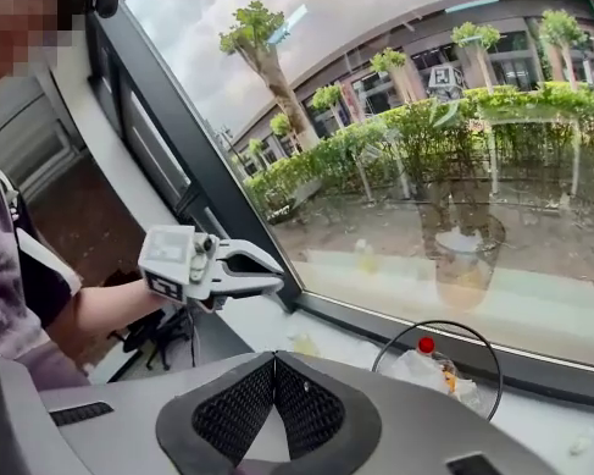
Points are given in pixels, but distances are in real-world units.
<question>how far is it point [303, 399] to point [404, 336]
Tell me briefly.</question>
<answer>My estimate is 517 mm.</answer>
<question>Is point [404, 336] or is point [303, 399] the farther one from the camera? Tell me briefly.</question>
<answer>I'd go with point [404, 336].</answer>
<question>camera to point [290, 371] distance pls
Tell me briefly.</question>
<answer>78 mm or so.</answer>
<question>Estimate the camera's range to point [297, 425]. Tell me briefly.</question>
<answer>Maybe 65 mm.</answer>
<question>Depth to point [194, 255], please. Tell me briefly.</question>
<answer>About 219 mm from the camera.</answer>
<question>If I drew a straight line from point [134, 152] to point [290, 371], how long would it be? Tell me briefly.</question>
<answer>Best guess: 1474 mm.</answer>
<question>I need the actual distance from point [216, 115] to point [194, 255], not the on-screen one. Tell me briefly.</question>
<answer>Roughly 494 mm in a straight line.</answer>
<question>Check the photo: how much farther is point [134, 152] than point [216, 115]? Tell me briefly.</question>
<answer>Approximately 411 mm.</answer>
